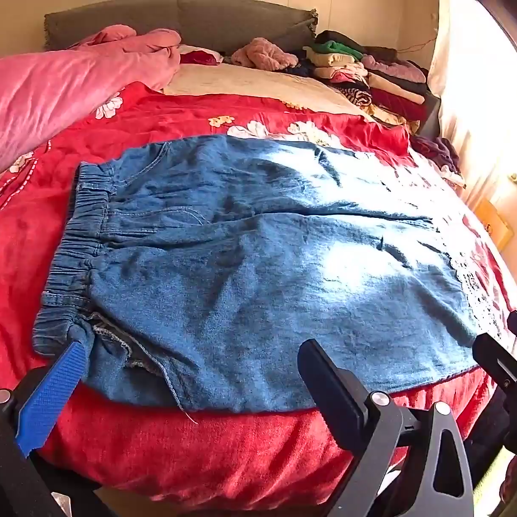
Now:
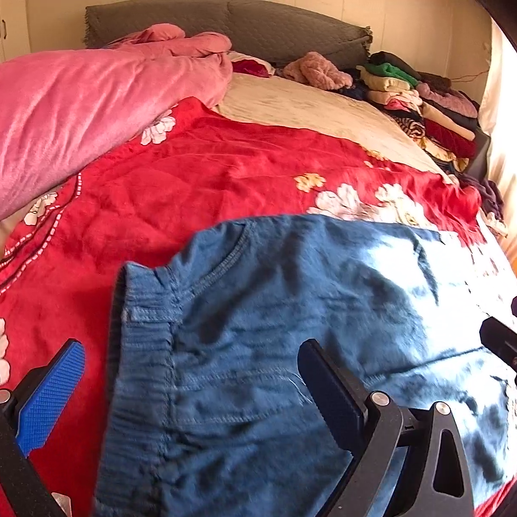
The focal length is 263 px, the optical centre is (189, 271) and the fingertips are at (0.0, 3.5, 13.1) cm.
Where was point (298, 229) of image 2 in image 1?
[203, 142]
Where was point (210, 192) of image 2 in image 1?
[143, 133]
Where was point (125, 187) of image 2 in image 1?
[83, 140]
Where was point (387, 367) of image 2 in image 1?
[276, 206]
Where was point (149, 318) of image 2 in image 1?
[93, 187]
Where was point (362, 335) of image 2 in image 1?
[256, 196]
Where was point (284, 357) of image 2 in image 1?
[187, 205]
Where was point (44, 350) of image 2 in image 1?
[23, 228]
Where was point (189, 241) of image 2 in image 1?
[123, 153]
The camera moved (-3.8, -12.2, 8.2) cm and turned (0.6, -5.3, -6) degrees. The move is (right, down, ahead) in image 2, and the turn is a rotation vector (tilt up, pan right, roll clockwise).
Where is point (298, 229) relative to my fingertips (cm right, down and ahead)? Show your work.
Same point in image 1: (203, 142)
Lens distortion: too large to triangulate
Estimated depth ~ 23.1 cm
Right of the camera ~ 10.3 cm
Down from the camera ~ -4.0 cm
From the fingertips = (right, down, depth) - fingertips = (10.3, -4.0, 23.1) - (0.0, 3.5, 13.1) = (10.3, -7.5, 10.0) cm
Would closing now pinch that exact spot? no
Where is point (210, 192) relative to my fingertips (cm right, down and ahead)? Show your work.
Same point in image 1: (143, 133)
Lens distortion: too large to triangulate
Estimated depth ~ 27.9 cm
Right of the camera ~ 2.3 cm
Down from the camera ~ -8.8 cm
From the fingertips = (right, down, depth) - fingertips = (2.3, -8.8, 27.9) - (0.0, 3.5, 13.1) = (2.3, -12.3, 14.8) cm
Would closing now pinch that exact spot? no
